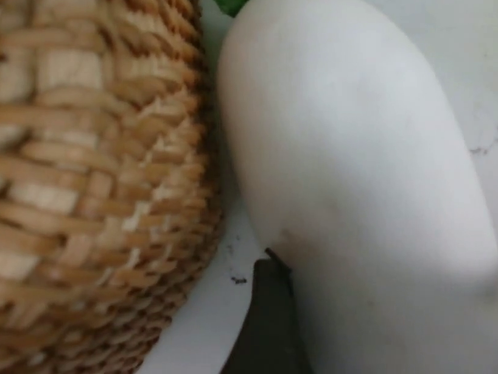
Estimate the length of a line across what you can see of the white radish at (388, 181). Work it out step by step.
Real size ≈ 4.6 cm
Opposite edges: (254, 226), (469, 155)
Apparent size = √((469 - 254)² + (226 - 155)²) = 226 px
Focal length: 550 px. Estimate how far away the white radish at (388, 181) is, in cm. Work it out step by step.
Depth = focal length × real size / apparent size = 550 × 4.6 / 226 = 11.2 cm
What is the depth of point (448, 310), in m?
0.102
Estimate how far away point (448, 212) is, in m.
0.104
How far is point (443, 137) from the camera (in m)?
0.109
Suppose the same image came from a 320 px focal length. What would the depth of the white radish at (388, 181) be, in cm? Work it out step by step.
Depth = focal length × real size / apparent size = 320 × 4.6 / 226 = 6.5 cm
